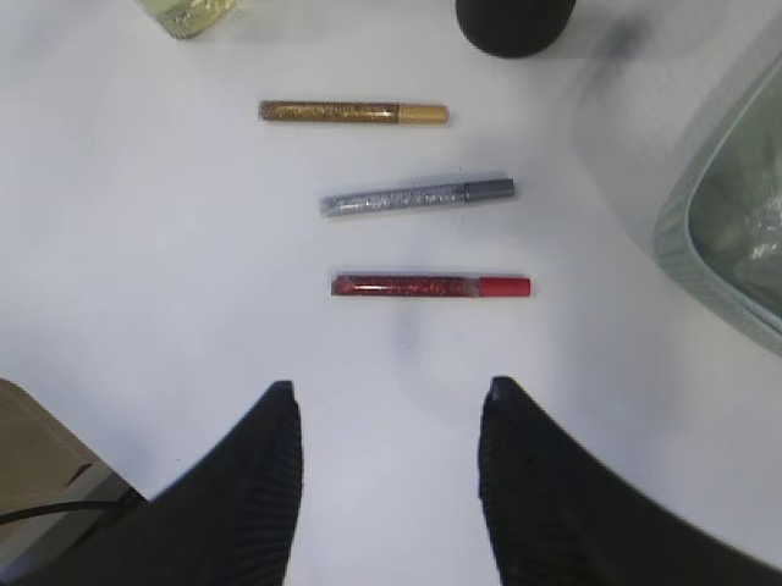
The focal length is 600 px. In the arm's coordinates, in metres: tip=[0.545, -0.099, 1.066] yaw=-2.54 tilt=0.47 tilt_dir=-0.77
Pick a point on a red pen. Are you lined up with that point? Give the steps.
Red pen: at (430, 287)
Spot straight below the gripper: (420, 321)
Gap right in the image ≈ 0.006 m
Gap up in the image ≈ 0.023 m
Image right, in the arm's axes = (cos(yaw), sin(yaw)) = (cos(-2.54), sin(-2.54)) = (-0.824, -0.566)
Image up, in the arm's axes = (-sin(yaw), cos(yaw)) = (0.566, -0.824)
Move = gap right × image right + gap up × image up = 0.006 × (-0.824, -0.566) + 0.023 × (0.566, -0.824) = (0.008, -0.022) m
New position = tip + move = (0.545, -0.099) + (0.008, -0.022) = (0.553, -0.121) m
Distance to move = √(0.008² + (-0.022)²) = 0.023 m
Lined up (within 0.02 m)? 0.023 ≥ 0.02, so no
